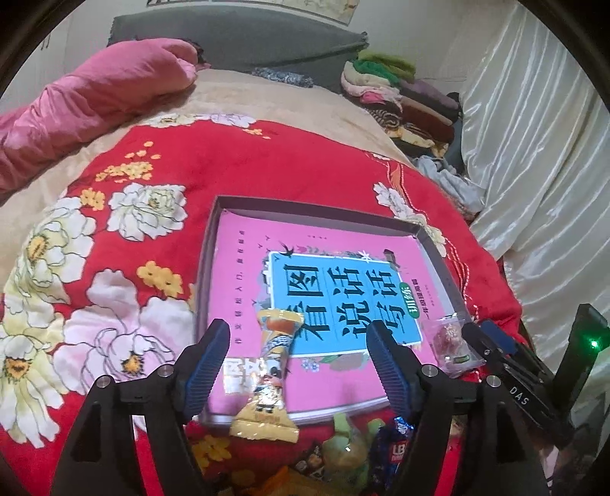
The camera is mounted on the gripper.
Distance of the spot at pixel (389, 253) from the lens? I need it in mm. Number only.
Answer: 309
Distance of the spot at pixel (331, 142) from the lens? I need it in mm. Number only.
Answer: 534
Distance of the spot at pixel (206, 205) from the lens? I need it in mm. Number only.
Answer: 268
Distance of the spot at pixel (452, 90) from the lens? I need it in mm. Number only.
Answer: 1319
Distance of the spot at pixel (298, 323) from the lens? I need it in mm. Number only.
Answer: 193
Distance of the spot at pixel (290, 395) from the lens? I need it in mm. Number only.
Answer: 167
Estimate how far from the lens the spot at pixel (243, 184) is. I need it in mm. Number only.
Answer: 320
